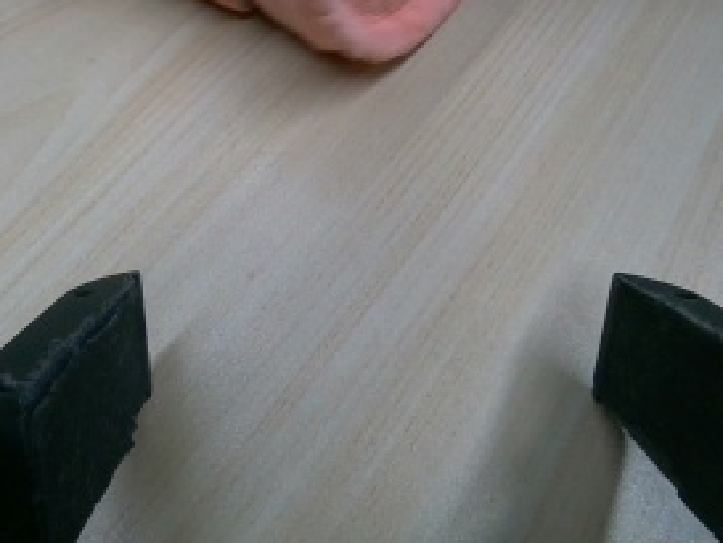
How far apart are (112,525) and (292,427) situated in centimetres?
3.3

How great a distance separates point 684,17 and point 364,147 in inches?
3.80

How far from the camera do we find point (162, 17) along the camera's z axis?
0.478ft

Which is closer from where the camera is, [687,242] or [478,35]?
[687,242]

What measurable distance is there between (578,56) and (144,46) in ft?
0.36

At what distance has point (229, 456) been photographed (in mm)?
96

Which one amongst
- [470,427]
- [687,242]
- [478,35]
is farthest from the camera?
[478,35]

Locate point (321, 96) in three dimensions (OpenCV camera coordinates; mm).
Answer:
(-10, -41, 136)

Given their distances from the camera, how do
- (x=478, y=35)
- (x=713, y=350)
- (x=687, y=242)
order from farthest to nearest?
1. (x=478, y=35)
2. (x=687, y=242)
3. (x=713, y=350)

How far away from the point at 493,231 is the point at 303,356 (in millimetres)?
47

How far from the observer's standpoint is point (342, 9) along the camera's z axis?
12.4 cm

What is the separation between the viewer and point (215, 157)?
0.412 feet

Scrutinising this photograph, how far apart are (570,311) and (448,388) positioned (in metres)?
0.03

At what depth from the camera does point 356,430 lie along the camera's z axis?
100mm

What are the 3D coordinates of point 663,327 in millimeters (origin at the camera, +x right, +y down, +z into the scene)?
(41, 8, 81)

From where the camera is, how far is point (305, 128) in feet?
0.43

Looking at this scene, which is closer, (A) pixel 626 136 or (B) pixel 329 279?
(B) pixel 329 279

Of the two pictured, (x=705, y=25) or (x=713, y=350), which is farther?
(x=705, y=25)

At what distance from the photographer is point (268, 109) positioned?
0.13 metres

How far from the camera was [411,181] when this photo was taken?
0.411ft

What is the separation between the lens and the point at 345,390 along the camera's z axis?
0.10m

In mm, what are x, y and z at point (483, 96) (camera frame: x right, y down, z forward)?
(29, -41, 138)

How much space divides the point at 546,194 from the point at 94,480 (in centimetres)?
10.2
